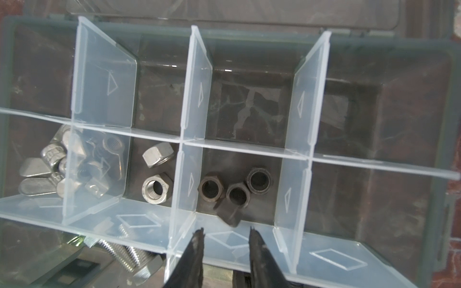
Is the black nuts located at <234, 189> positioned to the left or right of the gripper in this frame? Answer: Right
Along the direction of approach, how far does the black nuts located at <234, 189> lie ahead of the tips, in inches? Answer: About 1.9 inches
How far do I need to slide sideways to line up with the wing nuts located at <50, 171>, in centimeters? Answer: 14.3 centimeters left
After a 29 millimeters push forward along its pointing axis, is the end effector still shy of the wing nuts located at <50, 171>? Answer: Yep
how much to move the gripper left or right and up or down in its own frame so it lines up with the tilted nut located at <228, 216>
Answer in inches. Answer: 0.2 inches right, then 0.9 inches down
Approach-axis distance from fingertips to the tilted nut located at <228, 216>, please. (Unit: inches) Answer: About 1.3 inches
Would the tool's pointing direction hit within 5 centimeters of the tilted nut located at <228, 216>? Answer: Yep
